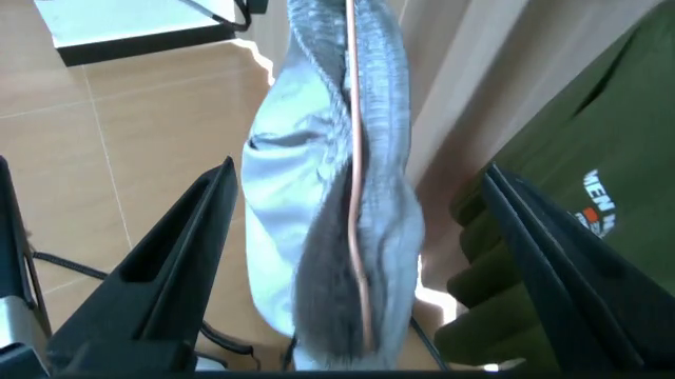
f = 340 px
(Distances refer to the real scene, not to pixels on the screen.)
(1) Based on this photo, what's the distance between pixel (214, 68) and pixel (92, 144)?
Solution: about 64.4 centimetres
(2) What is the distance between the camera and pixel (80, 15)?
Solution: about 155.4 centimetres
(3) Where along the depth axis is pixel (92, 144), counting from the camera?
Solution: about 132.6 centimetres
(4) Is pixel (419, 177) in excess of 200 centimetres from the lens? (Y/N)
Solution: N
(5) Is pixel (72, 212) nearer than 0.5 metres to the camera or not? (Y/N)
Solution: N
